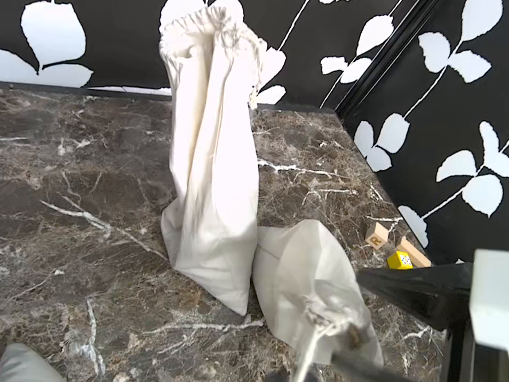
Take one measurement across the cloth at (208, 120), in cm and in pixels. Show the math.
Actual span ≈ 27.4 cm
Opposite edges: (200, 284), (215, 7)
Apparent span = √((215 - 200)² + (284 - 7)²) = 277 px
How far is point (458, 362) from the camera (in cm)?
24.1
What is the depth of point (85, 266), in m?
0.39
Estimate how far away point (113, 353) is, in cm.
35.9
